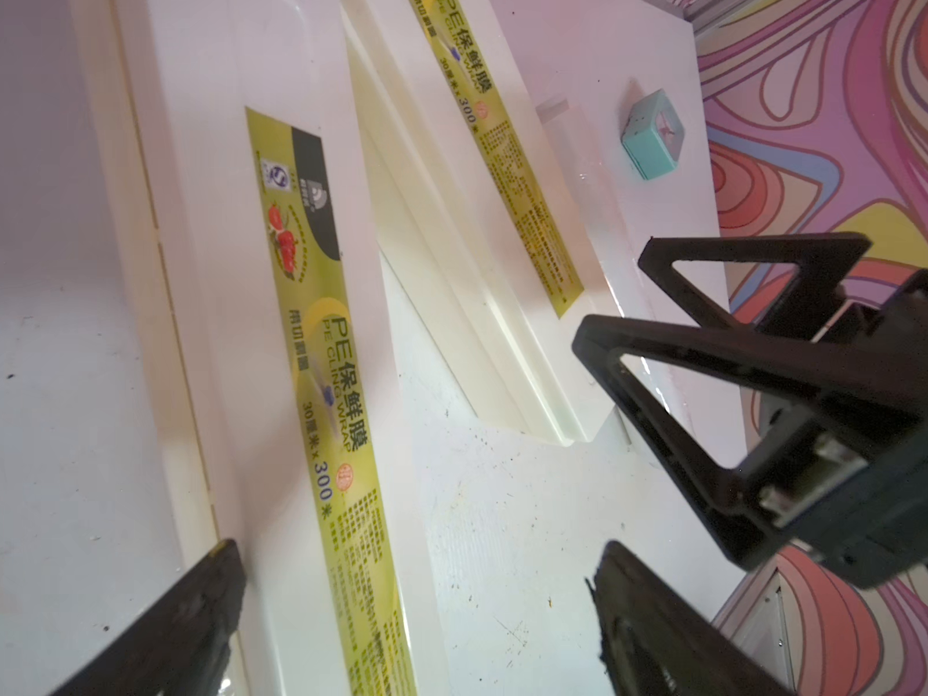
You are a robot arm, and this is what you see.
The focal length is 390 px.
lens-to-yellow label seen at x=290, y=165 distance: 12.2 centimeters
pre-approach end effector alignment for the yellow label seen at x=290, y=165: 3.9 centimeters left and 7.9 centimeters up
